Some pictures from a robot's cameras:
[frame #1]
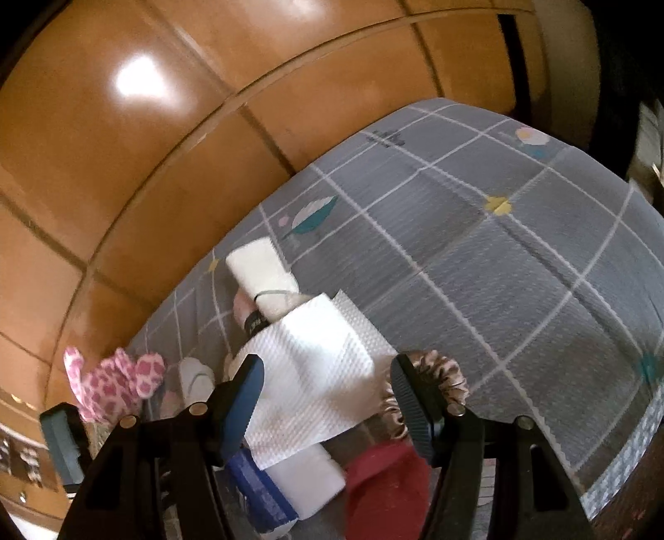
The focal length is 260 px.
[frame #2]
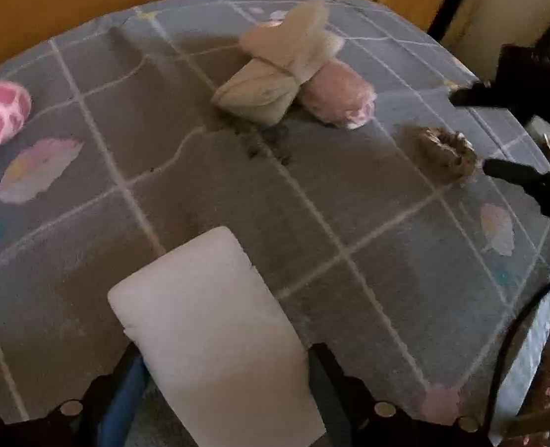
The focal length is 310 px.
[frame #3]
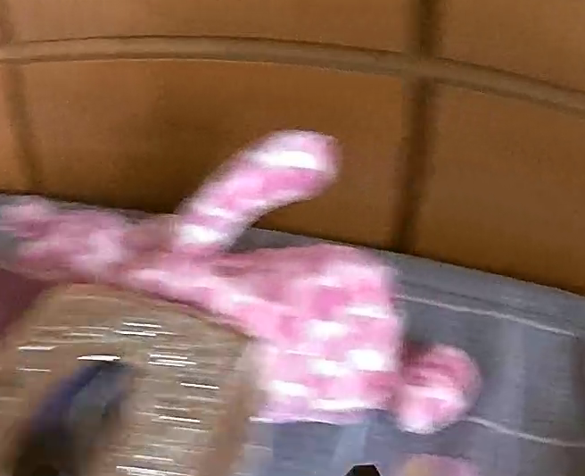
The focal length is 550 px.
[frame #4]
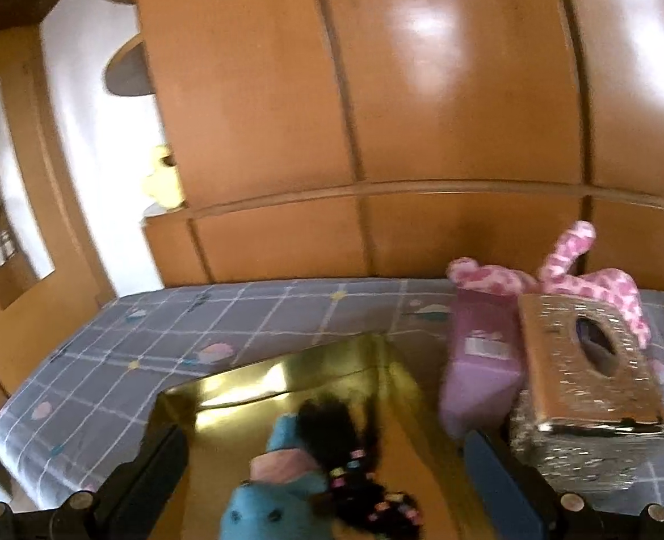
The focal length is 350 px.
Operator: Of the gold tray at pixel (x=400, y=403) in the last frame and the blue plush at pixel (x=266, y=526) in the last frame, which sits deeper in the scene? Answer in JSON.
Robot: {"value": "gold tray"}
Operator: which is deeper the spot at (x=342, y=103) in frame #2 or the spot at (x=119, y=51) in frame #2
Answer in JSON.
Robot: {"value": "spot at (x=119, y=51) in frame #2"}
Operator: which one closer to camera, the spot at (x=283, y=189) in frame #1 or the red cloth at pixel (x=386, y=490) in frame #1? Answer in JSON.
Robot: {"value": "red cloth at pixel (x=386, y=490) in frame #1"}
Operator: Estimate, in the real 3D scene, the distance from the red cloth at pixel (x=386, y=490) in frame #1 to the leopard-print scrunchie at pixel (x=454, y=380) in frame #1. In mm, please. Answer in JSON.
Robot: {"value_mm": 85}
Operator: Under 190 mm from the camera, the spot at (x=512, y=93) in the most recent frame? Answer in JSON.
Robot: {"value": false}
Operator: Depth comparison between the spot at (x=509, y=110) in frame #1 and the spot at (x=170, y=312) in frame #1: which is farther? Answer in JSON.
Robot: {"value": "spot at (x=509, y=110) in frame #1"}
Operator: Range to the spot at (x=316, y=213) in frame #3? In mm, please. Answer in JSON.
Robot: {"value_mm": 512}
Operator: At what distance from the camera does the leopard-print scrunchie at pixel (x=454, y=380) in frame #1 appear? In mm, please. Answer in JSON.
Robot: {"value_mm": 147}
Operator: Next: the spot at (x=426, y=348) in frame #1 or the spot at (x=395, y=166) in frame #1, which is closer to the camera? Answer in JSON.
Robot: {"value": "spot at (x=426, y=348) in frame #1"}
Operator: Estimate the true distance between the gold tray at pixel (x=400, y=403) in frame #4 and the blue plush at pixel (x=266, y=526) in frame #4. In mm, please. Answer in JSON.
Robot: {"value_mm": 197}
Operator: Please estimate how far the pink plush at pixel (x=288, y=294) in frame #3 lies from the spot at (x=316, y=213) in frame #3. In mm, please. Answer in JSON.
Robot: {"value_mm": 259}
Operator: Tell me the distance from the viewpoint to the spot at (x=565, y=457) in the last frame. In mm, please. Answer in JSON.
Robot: {"value_mm": 178}
